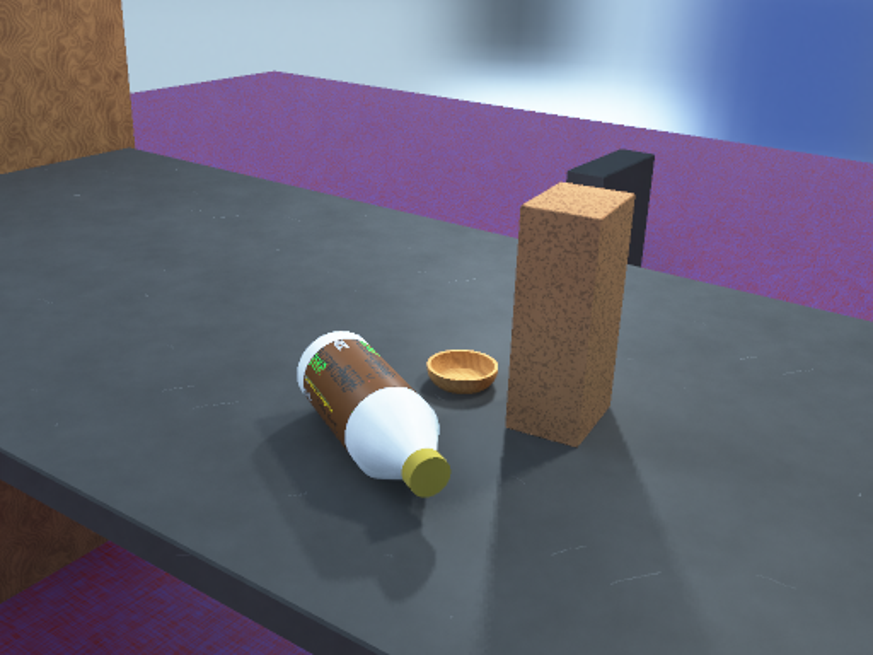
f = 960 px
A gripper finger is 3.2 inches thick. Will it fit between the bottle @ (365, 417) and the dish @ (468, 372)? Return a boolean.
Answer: False
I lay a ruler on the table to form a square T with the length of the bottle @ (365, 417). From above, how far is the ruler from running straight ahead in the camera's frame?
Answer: 64°
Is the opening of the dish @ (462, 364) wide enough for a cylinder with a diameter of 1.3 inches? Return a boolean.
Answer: True
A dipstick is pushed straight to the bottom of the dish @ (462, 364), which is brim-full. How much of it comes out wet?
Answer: 0.6 inches
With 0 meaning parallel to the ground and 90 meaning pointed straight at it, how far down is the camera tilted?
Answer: 24°
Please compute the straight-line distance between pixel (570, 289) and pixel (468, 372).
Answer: 7.1 inches
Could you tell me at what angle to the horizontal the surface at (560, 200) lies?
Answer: 0°
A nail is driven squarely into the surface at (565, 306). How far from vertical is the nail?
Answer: 90°
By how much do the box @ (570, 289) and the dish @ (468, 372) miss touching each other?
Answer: 1.4 inches
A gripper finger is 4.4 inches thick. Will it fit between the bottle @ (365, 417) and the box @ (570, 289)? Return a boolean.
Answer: False
